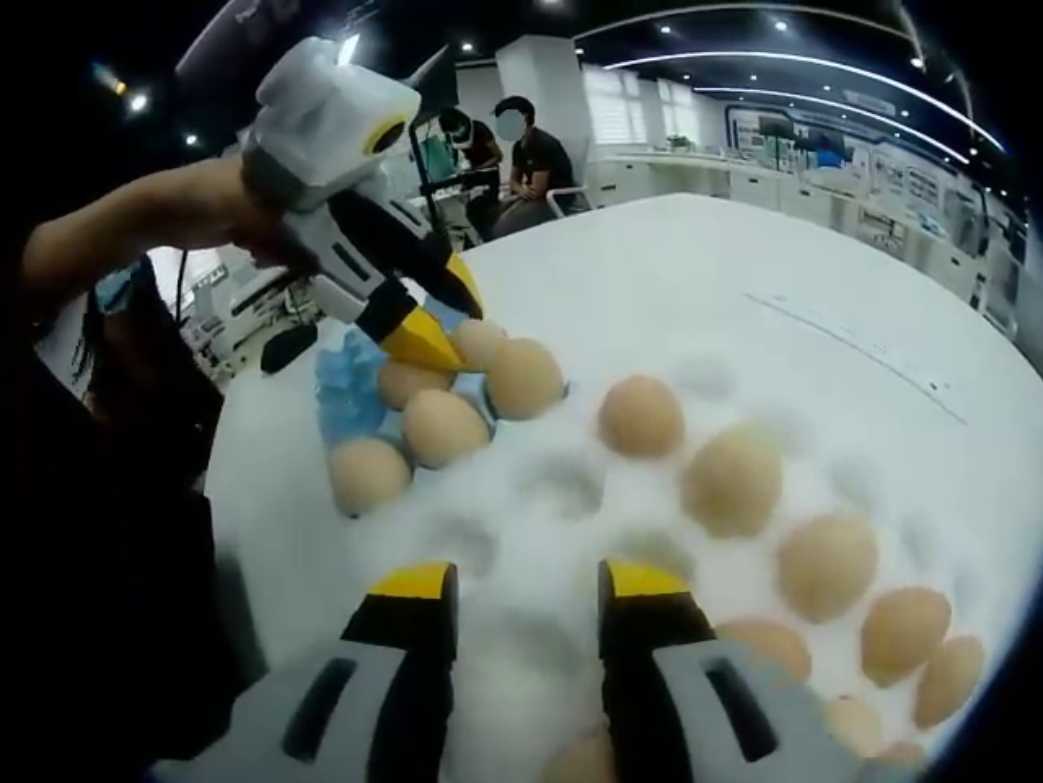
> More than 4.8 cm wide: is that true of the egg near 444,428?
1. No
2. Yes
1. No
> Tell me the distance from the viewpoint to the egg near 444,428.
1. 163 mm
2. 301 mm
1. 163 mm
